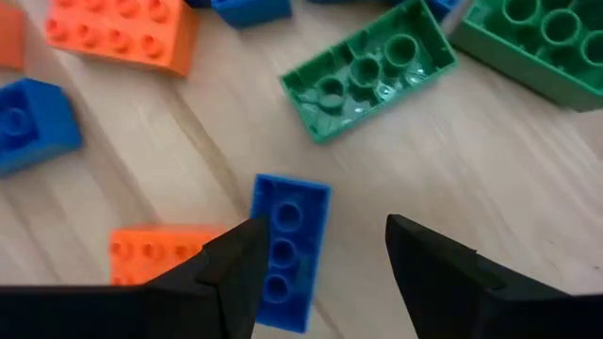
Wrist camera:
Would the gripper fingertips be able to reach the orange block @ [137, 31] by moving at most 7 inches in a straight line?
Yep.

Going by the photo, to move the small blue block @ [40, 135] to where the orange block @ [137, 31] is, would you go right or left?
right

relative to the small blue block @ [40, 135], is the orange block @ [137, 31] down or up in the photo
up

